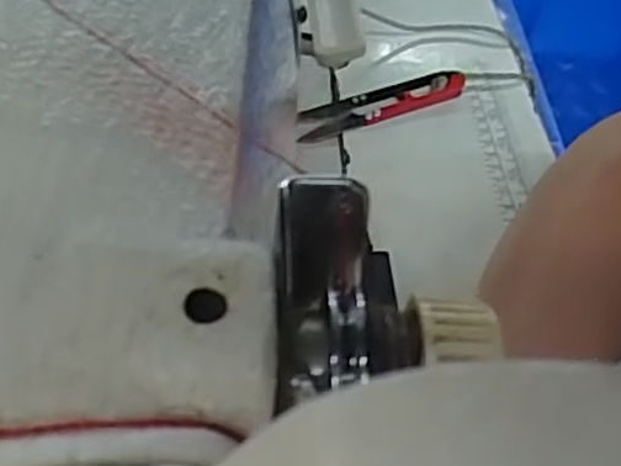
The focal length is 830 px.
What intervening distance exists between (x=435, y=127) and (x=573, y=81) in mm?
606

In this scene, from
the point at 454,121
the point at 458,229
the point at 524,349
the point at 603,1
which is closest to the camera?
the point at 524,349

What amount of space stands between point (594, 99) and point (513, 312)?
78.9 centimetres

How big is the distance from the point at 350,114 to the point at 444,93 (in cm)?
5.7

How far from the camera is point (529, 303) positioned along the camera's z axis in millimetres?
295

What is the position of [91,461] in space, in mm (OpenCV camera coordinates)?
(-17, 17, 64)

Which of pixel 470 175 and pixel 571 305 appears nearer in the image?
pixel 571 305

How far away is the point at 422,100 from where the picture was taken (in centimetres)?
46.0

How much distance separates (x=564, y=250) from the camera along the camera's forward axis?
12.26 inches

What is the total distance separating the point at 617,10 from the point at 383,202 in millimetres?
695

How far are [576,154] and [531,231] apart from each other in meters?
0.066

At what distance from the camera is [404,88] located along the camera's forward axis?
0.464 meters

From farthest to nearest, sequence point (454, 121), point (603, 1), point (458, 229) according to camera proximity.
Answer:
point (603, 1), point (454, 121), point (458, 229)

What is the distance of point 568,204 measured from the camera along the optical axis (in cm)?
33.1

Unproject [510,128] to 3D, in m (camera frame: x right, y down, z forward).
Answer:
(0.112, -0.058, 0.456)

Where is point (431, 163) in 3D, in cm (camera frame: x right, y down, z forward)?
(6.4, -3.6, 43.0)

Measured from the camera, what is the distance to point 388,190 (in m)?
0.405

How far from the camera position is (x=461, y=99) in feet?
1.527

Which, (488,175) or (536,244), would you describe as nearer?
(536,244)

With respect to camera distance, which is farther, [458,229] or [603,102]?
[603,102]

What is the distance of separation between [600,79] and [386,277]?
0.733m

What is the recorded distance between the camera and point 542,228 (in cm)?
32.2

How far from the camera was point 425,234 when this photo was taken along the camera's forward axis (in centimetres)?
38.8
